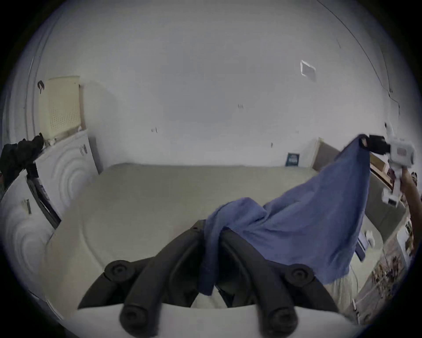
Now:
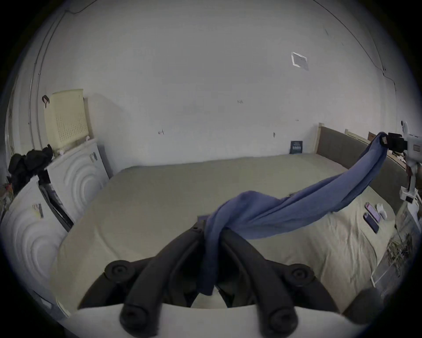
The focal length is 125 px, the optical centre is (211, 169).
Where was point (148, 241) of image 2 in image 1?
[131, 251]
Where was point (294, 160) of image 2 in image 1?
[289, 173]
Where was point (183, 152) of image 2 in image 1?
[175, 154]
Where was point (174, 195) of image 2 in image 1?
[161, 203]
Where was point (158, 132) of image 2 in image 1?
[152, 130]
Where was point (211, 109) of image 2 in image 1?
[209, 112]
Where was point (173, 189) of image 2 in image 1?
[161, 195]
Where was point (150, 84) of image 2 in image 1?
[149, 78]
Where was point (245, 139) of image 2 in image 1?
[241, 147]
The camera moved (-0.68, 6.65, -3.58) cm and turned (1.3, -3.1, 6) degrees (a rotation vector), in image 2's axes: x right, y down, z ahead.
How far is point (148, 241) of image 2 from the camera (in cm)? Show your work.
Same point in image 1: (131, 251)
Lens distortion: too large to triangulate
Depth ≈ 36.7 cm
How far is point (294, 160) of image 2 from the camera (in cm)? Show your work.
Same point in image 1: (289, 173)
Lens distortion: too large to triangulate
Depth ≈ 92.7 cm
